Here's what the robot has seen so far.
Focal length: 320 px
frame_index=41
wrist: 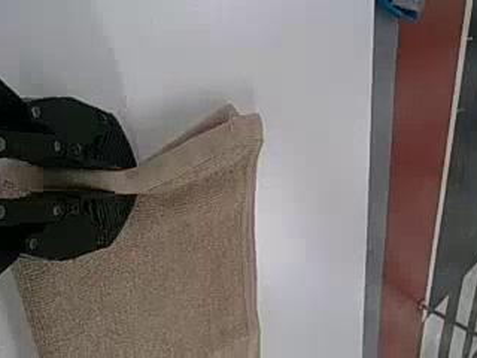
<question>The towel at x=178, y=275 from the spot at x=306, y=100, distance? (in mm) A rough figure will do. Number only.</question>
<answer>177</answer>
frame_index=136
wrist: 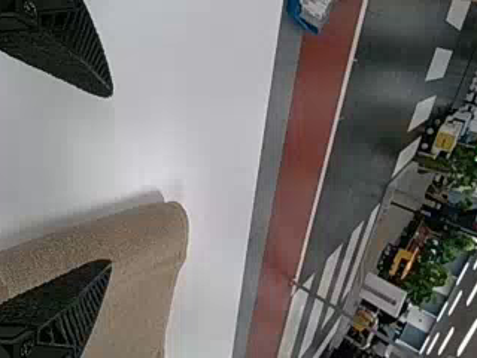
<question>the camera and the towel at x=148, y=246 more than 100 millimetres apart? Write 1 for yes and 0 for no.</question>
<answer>1</answer>
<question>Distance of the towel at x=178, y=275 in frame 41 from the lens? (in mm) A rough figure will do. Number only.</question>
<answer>244</answer>
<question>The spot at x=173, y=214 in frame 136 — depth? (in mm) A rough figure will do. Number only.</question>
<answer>346</answer>
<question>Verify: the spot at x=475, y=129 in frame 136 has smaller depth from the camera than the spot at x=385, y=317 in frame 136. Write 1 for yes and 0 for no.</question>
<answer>0</answer>
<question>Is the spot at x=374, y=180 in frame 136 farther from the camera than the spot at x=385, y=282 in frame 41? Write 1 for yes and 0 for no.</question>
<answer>1</answer>
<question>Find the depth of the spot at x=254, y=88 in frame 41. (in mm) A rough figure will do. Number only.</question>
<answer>241</answer>
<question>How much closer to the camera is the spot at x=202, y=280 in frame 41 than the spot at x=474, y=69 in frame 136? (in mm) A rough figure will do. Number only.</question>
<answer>9456</answer>
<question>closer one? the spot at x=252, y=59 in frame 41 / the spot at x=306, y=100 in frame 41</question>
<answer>spot at x=252, y=59 in frame 41</answer>
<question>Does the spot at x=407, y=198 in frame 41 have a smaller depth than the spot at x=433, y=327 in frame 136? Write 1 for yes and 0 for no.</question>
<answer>1</answer>
